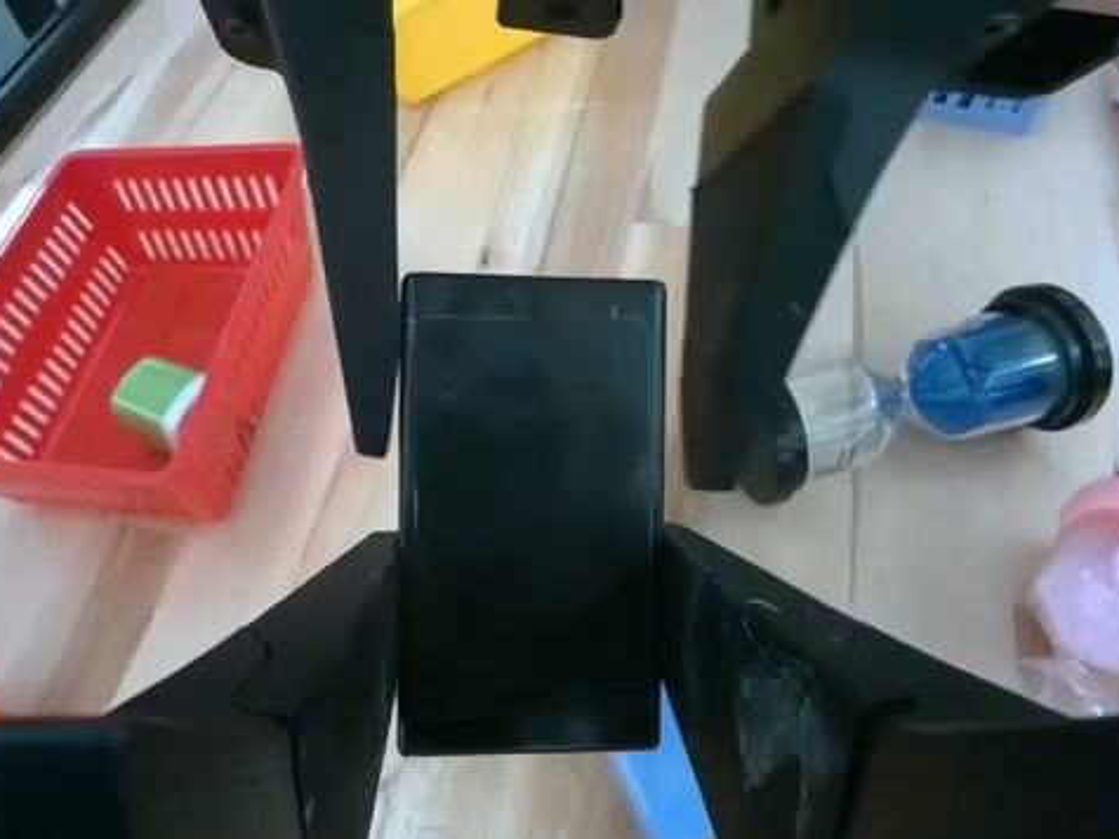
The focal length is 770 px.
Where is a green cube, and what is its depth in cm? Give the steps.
Pixel: (156, 401)
Edges: (139, 431), (169, 362)
Span in the image = sqrt((169 - 139)^2 + (431 - 362)^2) = 75 px
Real span: about 2.8 cm
Depth = focal length * real span / span in the image = 770 * 2.8 / 75 = 28.7 cm
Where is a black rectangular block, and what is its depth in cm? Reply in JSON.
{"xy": [528, 470], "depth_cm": 9.6}
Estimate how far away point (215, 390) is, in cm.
24.7
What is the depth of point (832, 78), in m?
0.091
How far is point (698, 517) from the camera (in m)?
0.250
